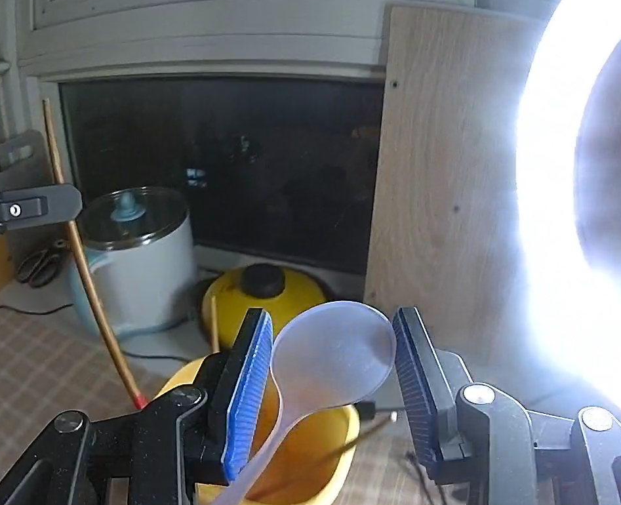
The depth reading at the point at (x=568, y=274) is 7 inches.
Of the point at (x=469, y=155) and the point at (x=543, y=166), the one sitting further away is the point at (x=469, y=155).
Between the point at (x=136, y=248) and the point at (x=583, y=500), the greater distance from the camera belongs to the point at (x=136, y=248).
